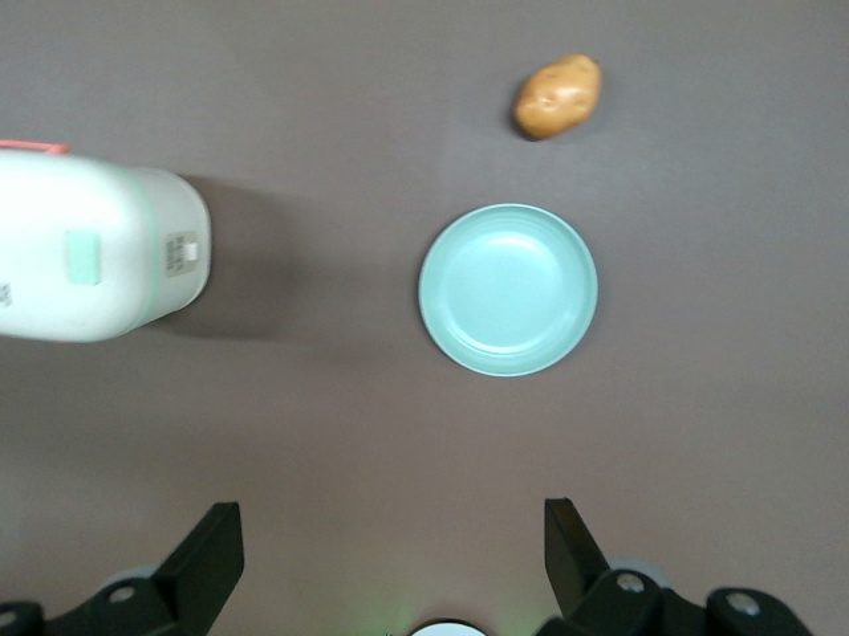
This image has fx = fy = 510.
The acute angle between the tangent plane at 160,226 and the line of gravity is 2 degrees.
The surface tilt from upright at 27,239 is 88 degrees.
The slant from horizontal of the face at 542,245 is 6 degrees.
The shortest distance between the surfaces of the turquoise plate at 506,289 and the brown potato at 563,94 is 6.9 centimetres.
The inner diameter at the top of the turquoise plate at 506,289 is 18.1 centimetres.
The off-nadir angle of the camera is 12 degrees.
